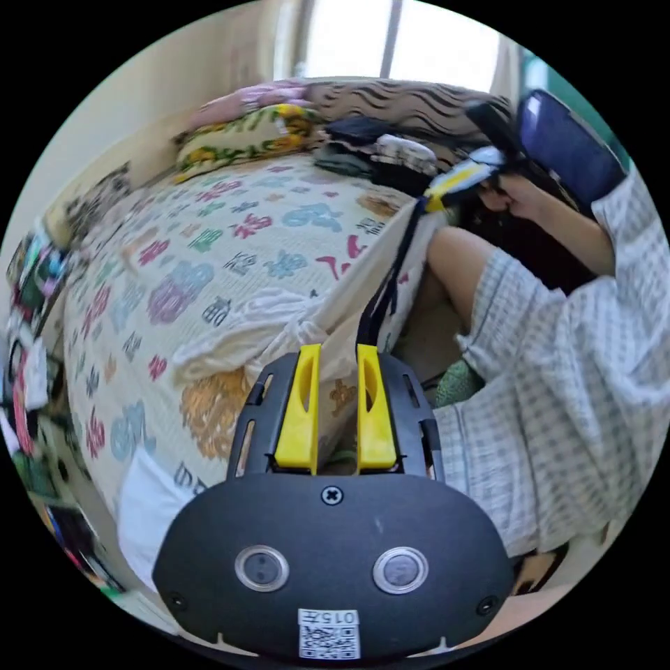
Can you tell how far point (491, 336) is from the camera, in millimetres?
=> It's about 323 mm away.
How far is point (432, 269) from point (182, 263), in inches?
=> I get 30.9 in.
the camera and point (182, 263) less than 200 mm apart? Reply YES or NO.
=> NO
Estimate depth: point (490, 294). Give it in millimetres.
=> It's about 342 mm away.
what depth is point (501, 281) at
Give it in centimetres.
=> Approximately 32.3 cm.
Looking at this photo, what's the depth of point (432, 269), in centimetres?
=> Around 55.9 cm.
